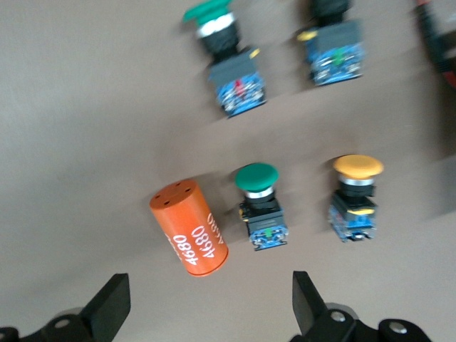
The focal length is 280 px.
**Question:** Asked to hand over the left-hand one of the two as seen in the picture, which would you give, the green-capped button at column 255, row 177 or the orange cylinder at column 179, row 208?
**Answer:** the orange cylinder

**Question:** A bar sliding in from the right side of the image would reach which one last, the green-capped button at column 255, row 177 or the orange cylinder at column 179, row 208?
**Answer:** the orange cylinder

